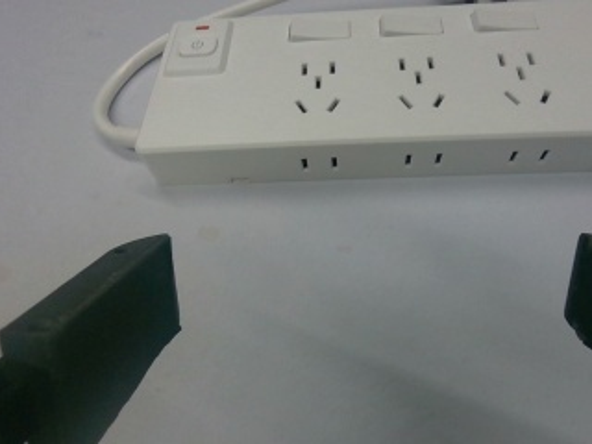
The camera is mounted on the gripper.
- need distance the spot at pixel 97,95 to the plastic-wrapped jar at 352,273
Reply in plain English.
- No plastic-wrapped jar in view, so I can't say.
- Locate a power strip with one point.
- 404,87
